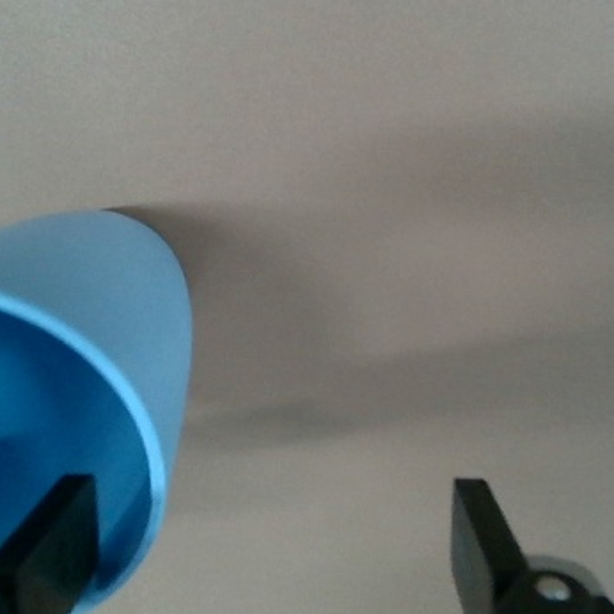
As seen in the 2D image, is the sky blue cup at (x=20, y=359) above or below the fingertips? above
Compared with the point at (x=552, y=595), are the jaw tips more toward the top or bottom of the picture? top
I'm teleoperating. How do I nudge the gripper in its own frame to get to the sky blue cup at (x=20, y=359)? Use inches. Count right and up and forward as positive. -3.3, 0.8, 2.2
